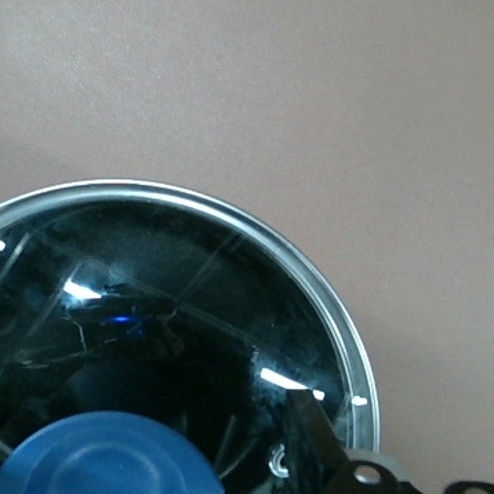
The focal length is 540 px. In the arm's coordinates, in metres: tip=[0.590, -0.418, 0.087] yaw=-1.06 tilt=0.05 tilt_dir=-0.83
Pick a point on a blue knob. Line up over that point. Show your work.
Blue knob: at (106, 468)
Where the gripper would land: (141, 401)
Offset right in the image ≈ -0.009 m
Offset up in the image ≈ -0.001 m
Image right, in the arm's axes = (cos(yaw), sin(yaw)) = (cos(-1.06), sin(-1.06)) = (0.489, -0.872)
Image up, in the arm's axes = (-sin(yaw), cos(yaw)) = (0.872, 0.489)
Move = offset right × image right + offset up × image up = -0.009 × (0.489, -0.872) + (-0.001) × (0.872, 0.489) = (-0.005, 0.007) m
Goal = tip + move = (0.590, -0.418) + (-0.005, 0.007) = (0.585, -0.411) m
Distance to move = √((-0.005)² + 0.007²) = 0.009 m
Already lined up (within 0.02 m)? 0.009 < 0.02, so yes
